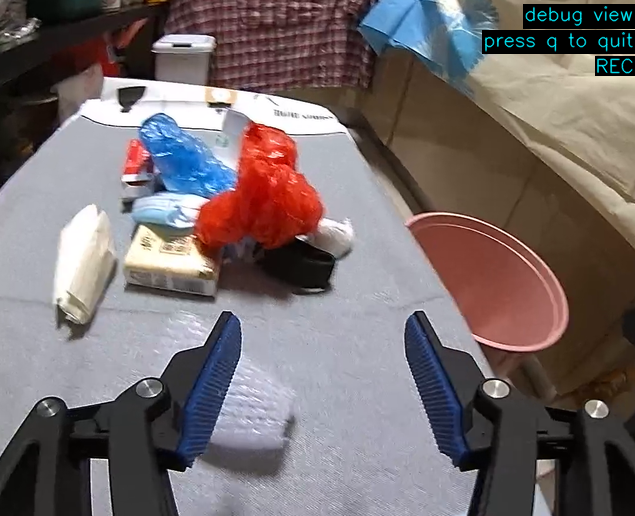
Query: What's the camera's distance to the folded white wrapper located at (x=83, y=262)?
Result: 8.5 inches
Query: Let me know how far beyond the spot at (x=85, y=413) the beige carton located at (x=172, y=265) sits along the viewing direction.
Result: 7.1 inches
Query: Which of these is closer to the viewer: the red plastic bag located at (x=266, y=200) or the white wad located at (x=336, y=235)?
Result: The red plastic bag
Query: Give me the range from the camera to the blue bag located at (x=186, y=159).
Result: 11.8 inches
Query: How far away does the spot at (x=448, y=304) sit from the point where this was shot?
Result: 11.2 inches
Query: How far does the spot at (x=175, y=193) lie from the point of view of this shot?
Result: 12.0 inches
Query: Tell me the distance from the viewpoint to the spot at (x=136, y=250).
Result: 9.9 inches
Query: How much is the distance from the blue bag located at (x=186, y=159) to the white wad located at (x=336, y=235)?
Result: 5.9 inches
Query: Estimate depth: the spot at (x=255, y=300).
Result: 10.8 inches
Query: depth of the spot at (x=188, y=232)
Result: 11.0 inches
